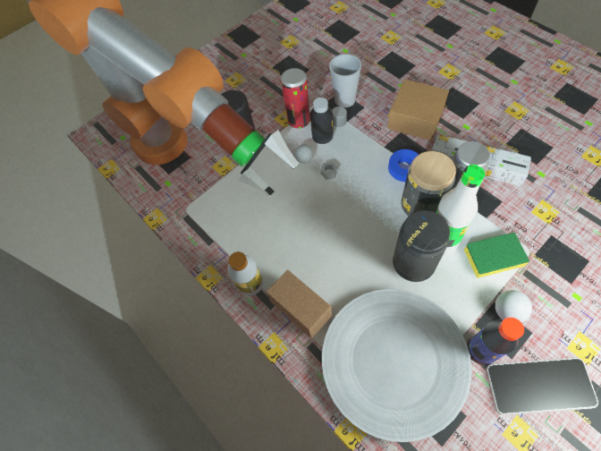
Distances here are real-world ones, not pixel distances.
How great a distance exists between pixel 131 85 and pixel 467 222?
0.654 meters

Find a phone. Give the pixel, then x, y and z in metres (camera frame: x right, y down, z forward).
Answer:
[541,386], at (0.389, 0.259, 0.670)

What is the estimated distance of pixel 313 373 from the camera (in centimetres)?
72.0

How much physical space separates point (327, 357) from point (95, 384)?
567 mm

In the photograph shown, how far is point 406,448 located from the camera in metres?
0.654

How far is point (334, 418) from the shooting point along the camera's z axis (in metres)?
0.684

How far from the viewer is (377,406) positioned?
2.228 ft

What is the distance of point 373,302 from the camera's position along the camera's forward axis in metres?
0.752

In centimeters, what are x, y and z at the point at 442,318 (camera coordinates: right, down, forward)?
(24.6, 16.0, 72.5)

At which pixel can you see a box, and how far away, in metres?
[417, 109], 0.898 metres

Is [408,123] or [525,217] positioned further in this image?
[408,123]

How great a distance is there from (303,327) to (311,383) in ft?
0.315

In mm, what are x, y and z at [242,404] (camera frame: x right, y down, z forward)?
(-211, 658, 1566)

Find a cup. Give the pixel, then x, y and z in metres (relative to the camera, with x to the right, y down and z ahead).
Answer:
(345,82), at (0.099, -0.309, 0.915)

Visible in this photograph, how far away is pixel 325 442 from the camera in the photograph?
4.858ft

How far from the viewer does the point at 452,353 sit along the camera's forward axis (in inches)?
27.61

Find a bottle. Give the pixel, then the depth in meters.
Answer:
[461, 205], 0.654 meters

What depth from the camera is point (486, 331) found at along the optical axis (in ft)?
2.044

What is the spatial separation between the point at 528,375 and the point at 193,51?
0.773 meters

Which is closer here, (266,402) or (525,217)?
(525,217)

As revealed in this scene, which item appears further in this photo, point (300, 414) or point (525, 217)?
point (300, 414)
